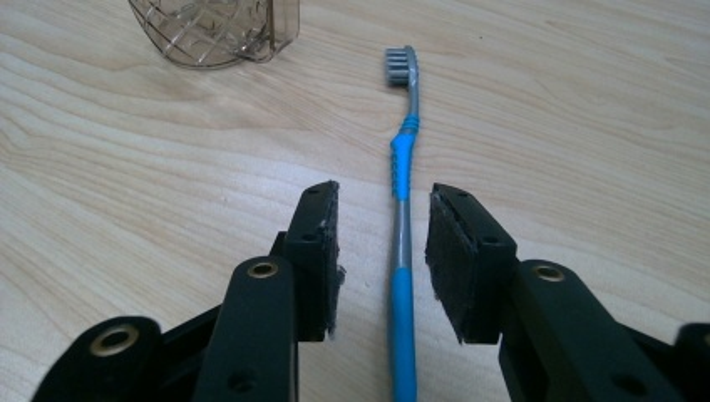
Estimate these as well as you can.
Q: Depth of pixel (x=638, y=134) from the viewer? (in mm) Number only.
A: 195
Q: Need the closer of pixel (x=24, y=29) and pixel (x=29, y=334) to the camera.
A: pixel (x=29, y=334)
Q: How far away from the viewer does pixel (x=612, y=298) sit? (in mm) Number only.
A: 148
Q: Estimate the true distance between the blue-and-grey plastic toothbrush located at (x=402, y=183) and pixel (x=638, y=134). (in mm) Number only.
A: 140
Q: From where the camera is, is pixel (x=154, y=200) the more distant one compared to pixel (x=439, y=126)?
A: no
